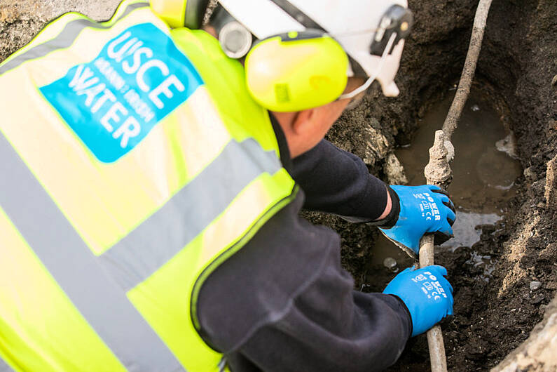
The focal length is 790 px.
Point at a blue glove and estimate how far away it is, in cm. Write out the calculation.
Location: (420, 215)
Endpoints: (384, 234), (450, 200)
Apparent size = √((450 - 384)² + (234 - 200)²) = 74 px
Actual size ≈ 15.4 cm
Depth = focal length · actual size / apparent size = 790 · 15.4 / 74 = 164.4 cm
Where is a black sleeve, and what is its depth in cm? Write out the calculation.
Location: (339, 183)
Endpoints: (295, 158), (384, 209)
Apparent size = √((384 - 295)² + (209 - 158)²) = 103 px
Actual size ≈ 19.5 cm
Depth = focal length · actual size / apparent size = 790 · 19.5 / 103 = 149.6 cm
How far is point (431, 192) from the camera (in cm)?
169.4
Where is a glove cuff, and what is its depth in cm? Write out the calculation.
Location: (392, 214)
Endpoints: (383, 228), (396, 191)
Apparent size = √((396 - 383)² + (228 - 191)²) = 39 px
Actual size ≈ 7.9 cm
Depth = focal length · actual size / apparent size = 790 · 7.9 / 39 = 160.0 cm
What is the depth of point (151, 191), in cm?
105.6
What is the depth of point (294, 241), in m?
1.070
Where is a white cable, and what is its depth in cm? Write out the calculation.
Location: (373, 75)
Endpoints: (345, 99), (396, 33)
Apparent size = √((396 - 345)² + (99 - 33)²) = 83 px
Actual size ≈ 12.2 cm
Depth = focal length · actual size / apparent size = 790 · 12.2 / 83 = 116.1 cm
